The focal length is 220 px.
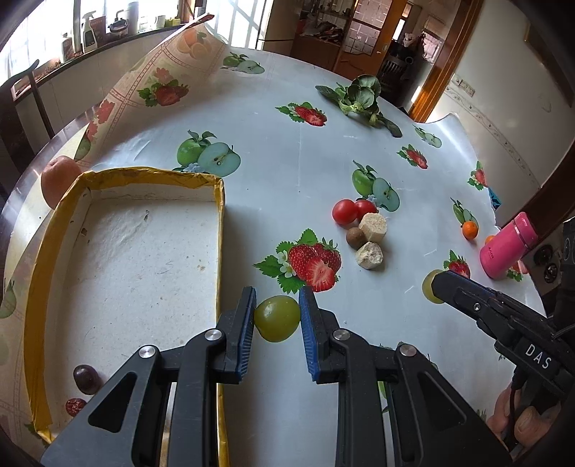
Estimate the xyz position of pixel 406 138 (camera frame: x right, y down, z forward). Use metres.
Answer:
(0.304, -0.227, 0.418)

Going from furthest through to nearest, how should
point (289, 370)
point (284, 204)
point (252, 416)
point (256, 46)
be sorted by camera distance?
point (256, 46)
point (284, 204)
point (289, 370)
point (252, 416)

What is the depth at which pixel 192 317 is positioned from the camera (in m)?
0.175

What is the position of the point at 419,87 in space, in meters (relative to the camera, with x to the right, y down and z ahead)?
(1.606, -1.674, 1.680)

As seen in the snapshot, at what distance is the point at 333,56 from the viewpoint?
148.0 centimetres

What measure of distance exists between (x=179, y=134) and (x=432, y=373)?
14.21 inches

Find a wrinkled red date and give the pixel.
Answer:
[74, 407]

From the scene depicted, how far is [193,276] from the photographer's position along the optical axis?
0.196 metres

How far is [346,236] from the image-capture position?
25.0cm

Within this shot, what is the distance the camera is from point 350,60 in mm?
1632

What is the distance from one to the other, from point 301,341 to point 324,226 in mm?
137

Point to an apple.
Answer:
[58, 180]

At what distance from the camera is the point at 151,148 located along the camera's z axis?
0.872 ft

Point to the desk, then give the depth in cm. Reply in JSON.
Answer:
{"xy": [288, 151], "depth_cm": 30.2}

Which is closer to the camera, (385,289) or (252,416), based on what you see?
(252,416)

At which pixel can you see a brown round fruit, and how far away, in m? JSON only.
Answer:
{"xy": [355, 238], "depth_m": 0.243}

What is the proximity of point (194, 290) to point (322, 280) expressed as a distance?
0.420 ft

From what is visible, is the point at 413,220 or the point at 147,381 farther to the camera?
the point at 413,220

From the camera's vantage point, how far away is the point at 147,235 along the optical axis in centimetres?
20.7

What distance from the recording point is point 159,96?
292 millimetres

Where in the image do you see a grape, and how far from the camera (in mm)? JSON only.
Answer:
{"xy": [277, 318], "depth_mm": 115}

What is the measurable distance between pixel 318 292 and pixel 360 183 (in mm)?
185
